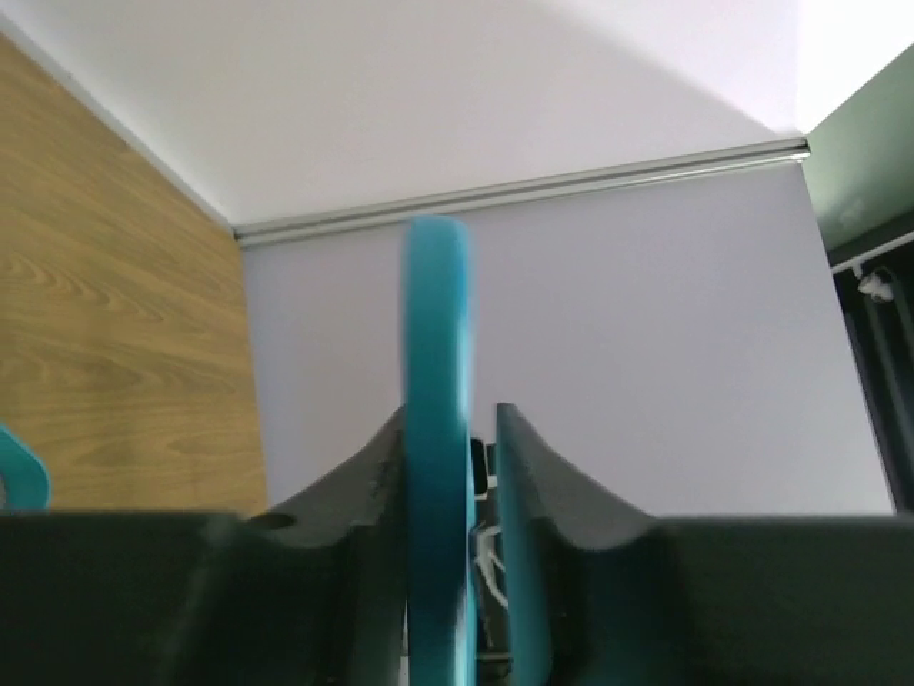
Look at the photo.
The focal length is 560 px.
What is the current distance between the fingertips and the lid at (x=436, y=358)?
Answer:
Estimated at 4.7 centimeters.
